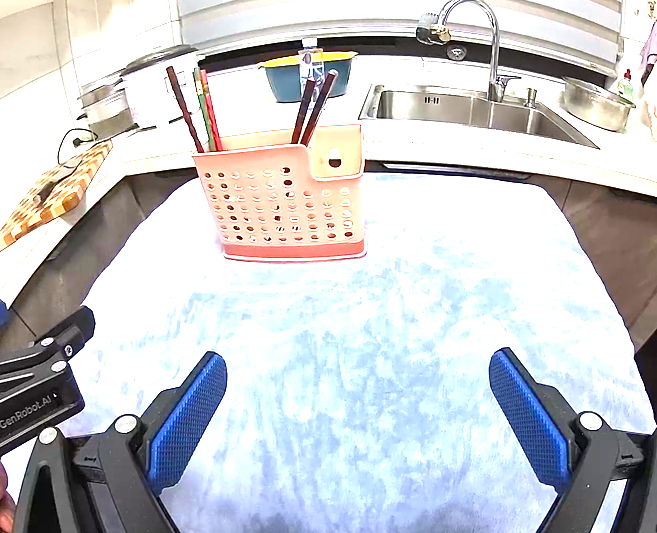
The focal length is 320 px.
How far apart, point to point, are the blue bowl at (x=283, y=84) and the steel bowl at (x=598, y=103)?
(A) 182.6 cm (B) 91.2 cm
B

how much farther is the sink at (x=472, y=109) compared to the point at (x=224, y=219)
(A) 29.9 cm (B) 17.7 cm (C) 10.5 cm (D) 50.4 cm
D

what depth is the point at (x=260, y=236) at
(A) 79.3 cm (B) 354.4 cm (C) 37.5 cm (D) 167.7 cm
C

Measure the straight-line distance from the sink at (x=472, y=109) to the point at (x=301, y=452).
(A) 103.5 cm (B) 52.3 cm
A

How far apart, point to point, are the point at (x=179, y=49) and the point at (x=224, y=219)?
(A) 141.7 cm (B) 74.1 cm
B

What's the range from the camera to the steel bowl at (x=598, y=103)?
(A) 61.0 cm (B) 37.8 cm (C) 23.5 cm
A

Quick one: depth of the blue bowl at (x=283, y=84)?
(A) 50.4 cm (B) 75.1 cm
B

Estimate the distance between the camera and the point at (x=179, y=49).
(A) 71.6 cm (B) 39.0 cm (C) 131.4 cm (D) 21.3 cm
A

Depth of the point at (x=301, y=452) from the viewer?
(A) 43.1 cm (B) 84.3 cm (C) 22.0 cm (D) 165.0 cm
C

